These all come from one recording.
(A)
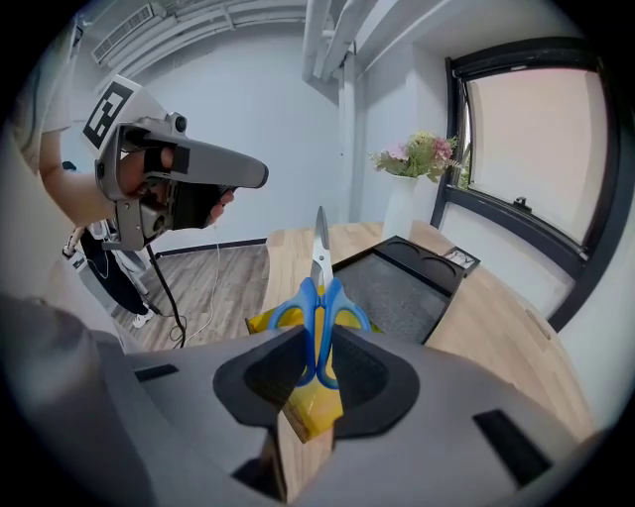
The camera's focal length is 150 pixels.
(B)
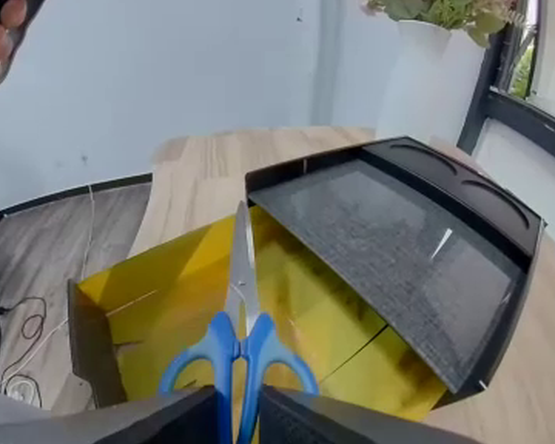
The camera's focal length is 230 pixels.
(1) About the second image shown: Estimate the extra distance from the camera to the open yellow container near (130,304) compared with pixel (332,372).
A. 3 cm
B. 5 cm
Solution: A. 3 cm
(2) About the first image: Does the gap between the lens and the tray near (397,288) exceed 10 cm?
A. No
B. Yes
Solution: B. Yes
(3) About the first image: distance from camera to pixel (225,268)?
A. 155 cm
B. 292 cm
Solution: A. 155 cm
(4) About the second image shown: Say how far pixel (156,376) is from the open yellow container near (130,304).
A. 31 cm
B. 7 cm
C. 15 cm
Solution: B. 7 cm
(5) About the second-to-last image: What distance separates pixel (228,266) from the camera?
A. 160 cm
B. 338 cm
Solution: A. 160 cm
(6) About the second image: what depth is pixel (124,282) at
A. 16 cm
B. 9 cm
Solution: A. 16 cm
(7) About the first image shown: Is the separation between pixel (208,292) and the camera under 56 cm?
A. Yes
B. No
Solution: B. No
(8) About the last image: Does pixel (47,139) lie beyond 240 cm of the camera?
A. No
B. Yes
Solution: A. No
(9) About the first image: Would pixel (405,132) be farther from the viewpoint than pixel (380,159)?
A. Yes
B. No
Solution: A. Yes
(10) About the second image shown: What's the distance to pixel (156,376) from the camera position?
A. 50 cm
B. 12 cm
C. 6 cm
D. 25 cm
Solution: B. 12 cm
